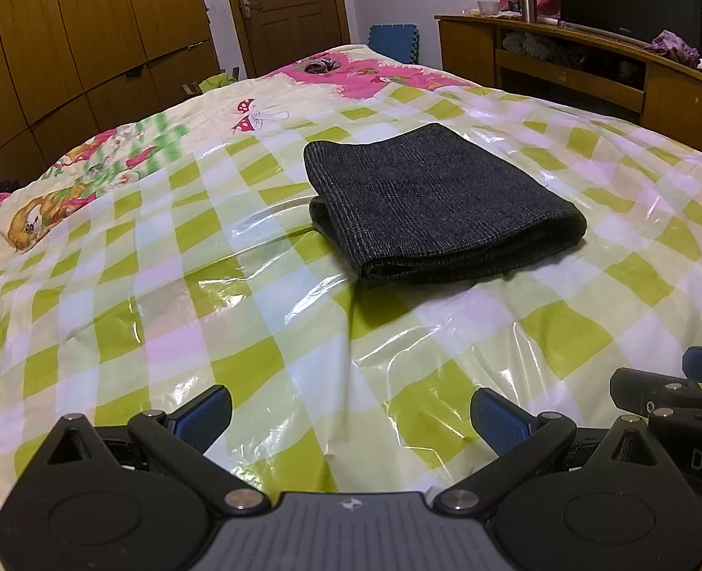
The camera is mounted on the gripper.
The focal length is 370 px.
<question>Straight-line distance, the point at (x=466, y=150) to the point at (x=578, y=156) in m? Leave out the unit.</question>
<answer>0.204</answer>
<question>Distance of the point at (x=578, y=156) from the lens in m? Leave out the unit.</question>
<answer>0.417</answer>
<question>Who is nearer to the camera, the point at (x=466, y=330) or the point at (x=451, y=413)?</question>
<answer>point at (x=451, y=413)</answer>
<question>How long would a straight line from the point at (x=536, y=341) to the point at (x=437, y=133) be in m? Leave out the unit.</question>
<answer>0.273</answer>
